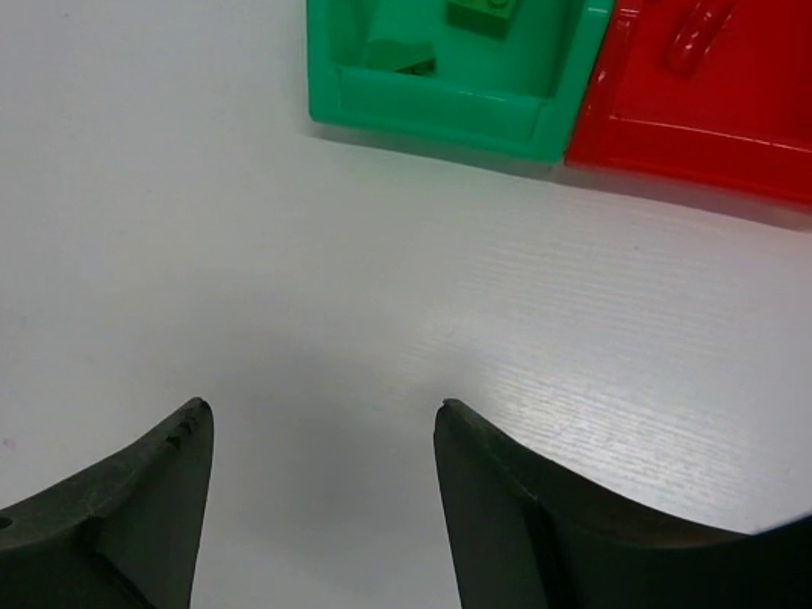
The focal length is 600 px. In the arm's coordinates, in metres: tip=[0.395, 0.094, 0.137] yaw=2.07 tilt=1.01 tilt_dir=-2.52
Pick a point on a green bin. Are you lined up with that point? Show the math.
Green bin: at (438, 103)
Spot straight below the gripper: (385, 414)
Error right in the picture ≈ 0.032 m
Error up in the picture ≈ 0.136 m
Picture right, in the arm's axes = (cos(yaw), sin(yaw)) = (cos(2.07), sin(2.07)) = (-0.479, 0.878)
Picture up, in the arm's axes = (-sin(yaw), cos(yaw)) = (-0.878, -0.479)
Move = error right × picture right + error up × picture up = 0.032 × (-0.479, 0.878) + 0.136 × (-0.878, -0.479) = (-0.135, -0.037) m
New position = tip + move = (0.395, 0.094) + (-0.135, -0.037) = (0.260, 0.057) m
Distance to move = √((-0.135)² + (-0.037)²) = 0.140 m
Lined up (within 0.02 m)? 0.140 ≥ 0.02, so no
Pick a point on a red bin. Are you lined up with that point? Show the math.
Red bin: at (713, 141)
Spot straight below the gripper: (385, 414)
Error right in the picture ≈ 0.141 m
Error up in the picture ≈ 0.108 m
Picture right, in the arm's axes = (cos(yaw), sin(yaw)) = (cos(2.07), sin(2.07)) = (-0.479, 0.878)
Picture up, in the arm's axes = (-sin(yaw), cos(yaw)) = (-0.878, -0.479)
Move = error right × picture right + error up × picture up = 0.141 × (-0.479, 0.878) + 0.108 × (-0.878, -0.479) = (-0.162, 0.072) m
New position = tip + move = (0.395, 0.094) + (-0.162, 0.072) = (0.233, 0.166) m
Distance to move = √((-0.162)² + 0.072²) = 0.177 m
Lined up (within 0.02 m)? 0.177 ≥ 0.02, so no
